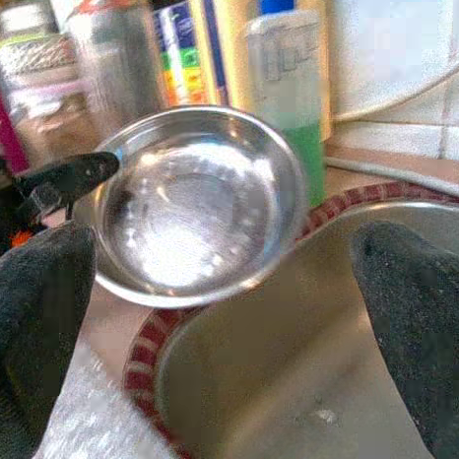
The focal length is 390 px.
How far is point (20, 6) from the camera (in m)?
0.727
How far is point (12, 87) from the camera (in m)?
0.467
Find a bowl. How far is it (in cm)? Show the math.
Position in the image: (196, 212)
Endpoints: (91, 215), (306, 196)
Apparent size = sqrt((306 - 91)**2 + (215 - 196)**2) = 216 px
True size ~ 14.7 cm
Distance from the camera = focal length * true size / apparent size = 390 * 14.7 / 216 = 26.5 cm
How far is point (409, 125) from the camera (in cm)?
43.6
